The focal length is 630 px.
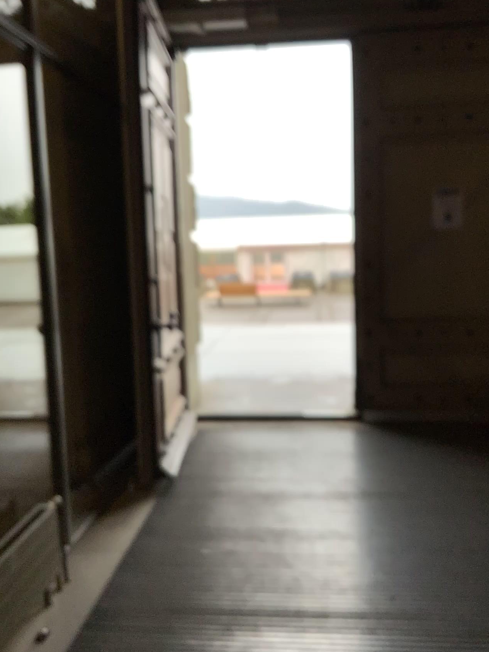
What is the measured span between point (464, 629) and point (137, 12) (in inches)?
131

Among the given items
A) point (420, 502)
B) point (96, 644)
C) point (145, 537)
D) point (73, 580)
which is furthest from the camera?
point (420, 502)

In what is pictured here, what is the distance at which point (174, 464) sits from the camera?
161 inches

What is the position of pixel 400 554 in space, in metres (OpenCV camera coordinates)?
(0.70, 1.03, 2.86)

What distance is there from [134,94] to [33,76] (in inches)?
28.4

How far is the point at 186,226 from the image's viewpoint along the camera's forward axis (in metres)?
4.80

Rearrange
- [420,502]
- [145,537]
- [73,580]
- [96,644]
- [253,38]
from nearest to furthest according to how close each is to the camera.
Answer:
[96,644]
[73,580]
[145,537]
[420,502]
[253,38]

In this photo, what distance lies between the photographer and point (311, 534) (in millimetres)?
3082

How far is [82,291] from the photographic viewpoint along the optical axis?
393cm

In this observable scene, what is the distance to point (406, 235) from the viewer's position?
470 cm

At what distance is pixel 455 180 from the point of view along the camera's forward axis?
4.64 metres

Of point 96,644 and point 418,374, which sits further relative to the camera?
point 418,374

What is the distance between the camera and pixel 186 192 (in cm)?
479

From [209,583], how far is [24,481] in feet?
5.01

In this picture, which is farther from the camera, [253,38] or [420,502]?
[253,38]

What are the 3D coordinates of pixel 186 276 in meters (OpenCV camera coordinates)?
(-0.45, -0.38, 4.87)

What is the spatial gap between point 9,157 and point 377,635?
307 cm

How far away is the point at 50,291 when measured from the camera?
292 centimetres

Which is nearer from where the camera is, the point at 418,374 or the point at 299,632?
the point at 299,632

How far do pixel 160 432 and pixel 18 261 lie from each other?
4.41 feet

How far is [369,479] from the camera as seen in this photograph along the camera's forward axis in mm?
3731

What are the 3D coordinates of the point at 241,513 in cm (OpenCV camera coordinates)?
(-2, 99, 334)

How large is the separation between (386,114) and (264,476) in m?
2.80
